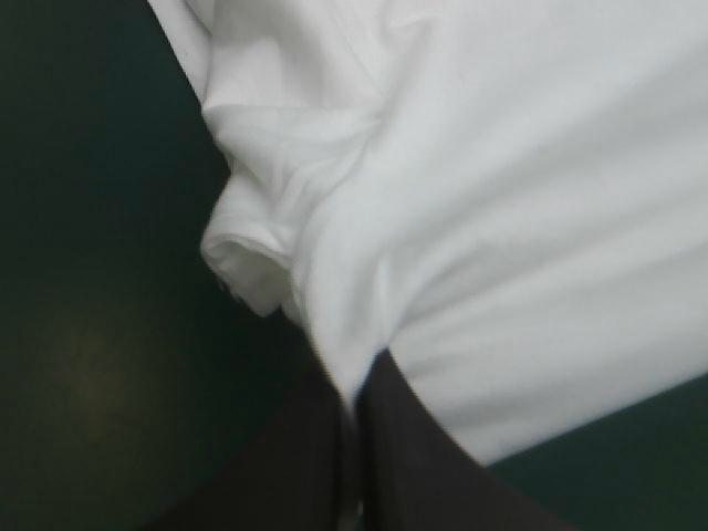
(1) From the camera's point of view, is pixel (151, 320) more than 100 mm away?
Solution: Yes
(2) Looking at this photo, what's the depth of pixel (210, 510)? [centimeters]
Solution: About 6.2 cm
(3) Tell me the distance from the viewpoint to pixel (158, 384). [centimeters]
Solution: About 23.5 cm
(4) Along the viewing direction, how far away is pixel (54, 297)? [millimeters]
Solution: About 232 mm
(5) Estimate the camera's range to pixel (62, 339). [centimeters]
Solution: About 23.2 cm
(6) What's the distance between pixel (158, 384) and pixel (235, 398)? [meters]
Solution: About 0.033 m
